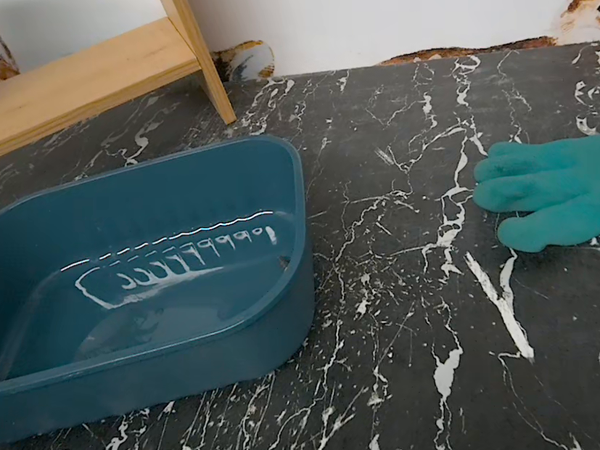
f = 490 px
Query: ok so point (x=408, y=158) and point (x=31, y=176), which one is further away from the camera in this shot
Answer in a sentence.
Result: As for point (x=408, y=158) and point (x=31, y=176), the farther away is point (x=31, y=176).
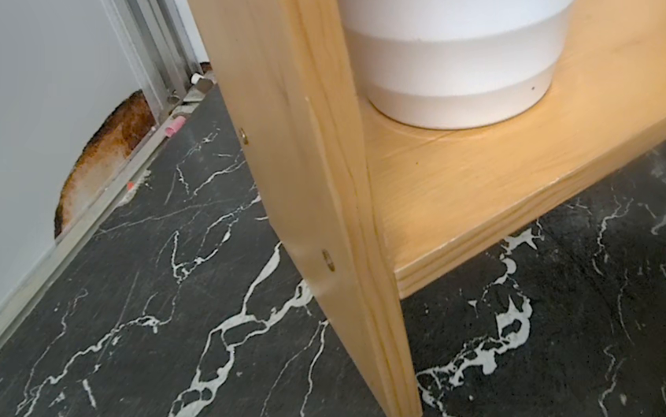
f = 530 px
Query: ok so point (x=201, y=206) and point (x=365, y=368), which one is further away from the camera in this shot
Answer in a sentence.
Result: As for point (x=201, y=206) and point (x=365, y=368), the farther away is point (x=201, y=206).
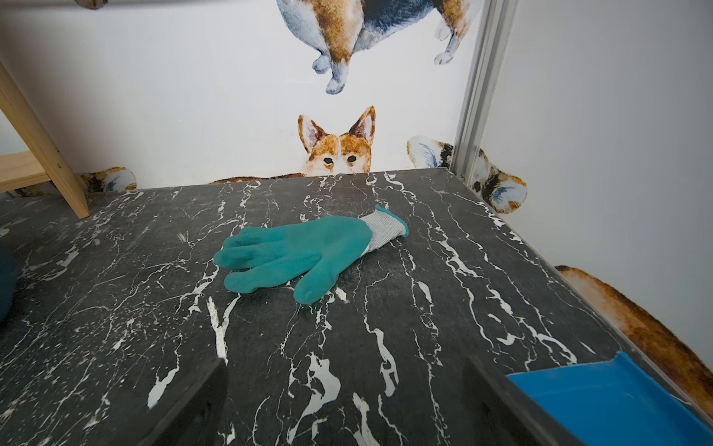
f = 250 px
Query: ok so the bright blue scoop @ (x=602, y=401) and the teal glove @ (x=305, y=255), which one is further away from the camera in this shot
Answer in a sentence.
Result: As for the bright blue scoop @ (x=602, y=401) and the teal glove @ (x=305, y=255), the farther away is the teal glove.
